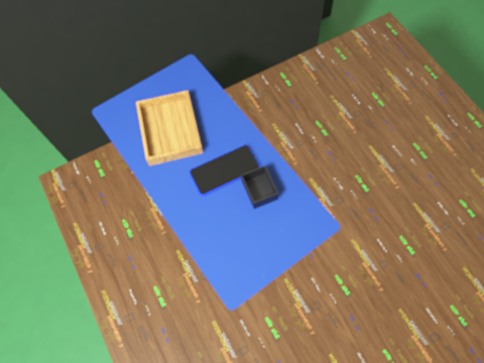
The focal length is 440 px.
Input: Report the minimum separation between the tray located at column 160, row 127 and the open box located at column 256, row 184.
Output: 119 mm.
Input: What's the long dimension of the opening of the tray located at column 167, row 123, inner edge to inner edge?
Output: 151 mm.
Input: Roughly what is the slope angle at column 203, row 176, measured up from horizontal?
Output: 0°.
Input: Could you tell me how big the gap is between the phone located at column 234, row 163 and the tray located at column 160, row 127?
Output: 28 mm.
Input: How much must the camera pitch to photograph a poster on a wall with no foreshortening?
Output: 66°.
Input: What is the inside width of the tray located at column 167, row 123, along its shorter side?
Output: 115 mm.
